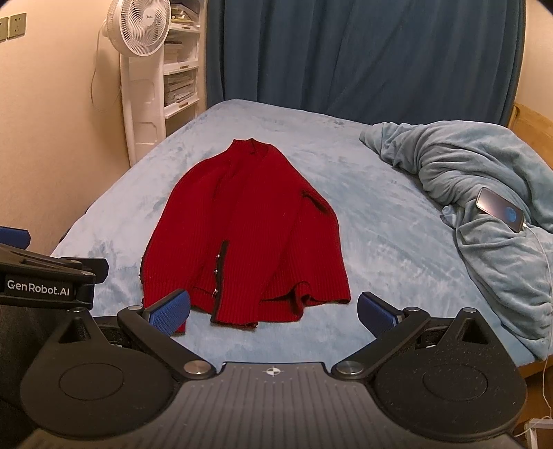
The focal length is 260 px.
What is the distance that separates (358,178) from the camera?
0.822 m

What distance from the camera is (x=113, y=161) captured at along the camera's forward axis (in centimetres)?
111.7

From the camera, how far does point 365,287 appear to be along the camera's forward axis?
46.4 centimetres

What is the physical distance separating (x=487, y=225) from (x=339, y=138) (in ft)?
2.668

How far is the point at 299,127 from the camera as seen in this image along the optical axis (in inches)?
46.18

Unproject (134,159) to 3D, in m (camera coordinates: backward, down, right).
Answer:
(-1.062, -0.351, -0.672)

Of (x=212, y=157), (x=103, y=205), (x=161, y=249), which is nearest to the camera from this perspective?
(x=161, y=249)

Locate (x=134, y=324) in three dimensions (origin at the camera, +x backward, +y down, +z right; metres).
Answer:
(-0.075, 0.032, -0.048)

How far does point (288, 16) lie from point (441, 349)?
158.5 centimetres

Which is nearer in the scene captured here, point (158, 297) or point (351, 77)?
point (158, 297)

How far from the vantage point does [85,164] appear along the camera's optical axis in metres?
0.899

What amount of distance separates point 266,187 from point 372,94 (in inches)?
44.30

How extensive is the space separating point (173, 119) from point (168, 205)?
99.5 centimetres

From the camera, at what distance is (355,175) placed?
83.1cm

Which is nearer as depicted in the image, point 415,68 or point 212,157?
point 212,157

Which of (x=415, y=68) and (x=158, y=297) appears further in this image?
(x=415, y=68)

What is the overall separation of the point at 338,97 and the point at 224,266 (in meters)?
1.341

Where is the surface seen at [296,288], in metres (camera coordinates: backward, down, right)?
(-0.398, 0.087, 0.032)

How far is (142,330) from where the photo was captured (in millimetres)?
72

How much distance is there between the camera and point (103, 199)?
0.567m

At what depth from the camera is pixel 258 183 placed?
0.637 metres

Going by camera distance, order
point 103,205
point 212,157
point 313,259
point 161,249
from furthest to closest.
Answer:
1. point 212,157
2. point 103,205
3. point 313,259
4. point 161,249

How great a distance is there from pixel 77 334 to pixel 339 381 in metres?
0.087
